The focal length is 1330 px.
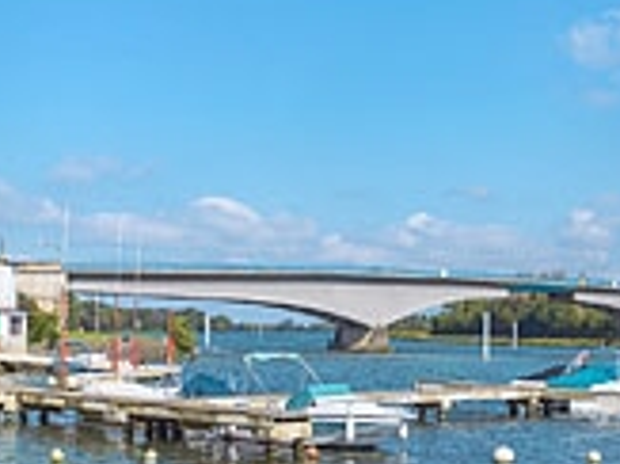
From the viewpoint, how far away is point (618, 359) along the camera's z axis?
2094 inches

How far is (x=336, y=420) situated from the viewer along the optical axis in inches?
1314

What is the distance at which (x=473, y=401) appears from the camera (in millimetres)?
49283

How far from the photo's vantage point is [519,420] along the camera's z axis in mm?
45145

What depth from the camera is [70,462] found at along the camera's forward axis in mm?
29411

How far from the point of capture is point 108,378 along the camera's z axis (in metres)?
43.5

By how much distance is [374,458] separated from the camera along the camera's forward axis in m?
32.4

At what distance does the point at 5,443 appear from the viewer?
3327 cm
